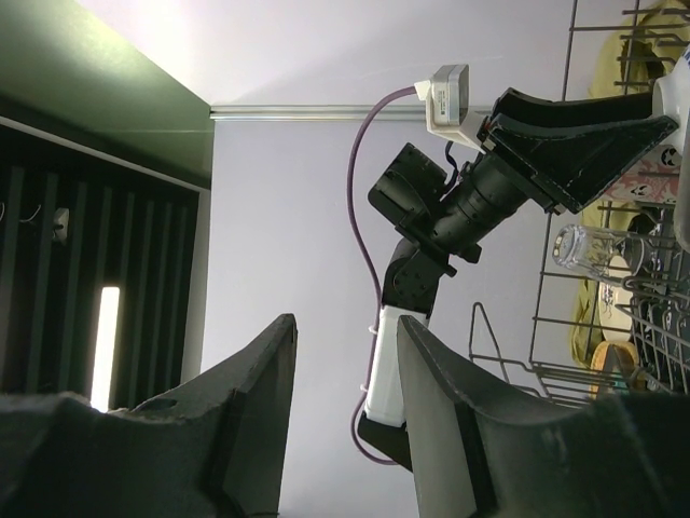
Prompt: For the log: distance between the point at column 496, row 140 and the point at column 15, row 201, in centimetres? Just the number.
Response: 196.8

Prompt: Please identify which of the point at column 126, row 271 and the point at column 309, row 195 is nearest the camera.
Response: point at column 309, row 195

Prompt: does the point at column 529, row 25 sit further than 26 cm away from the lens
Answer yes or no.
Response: Yes.

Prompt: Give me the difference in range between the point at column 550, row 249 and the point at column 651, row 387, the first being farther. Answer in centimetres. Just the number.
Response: 38.9

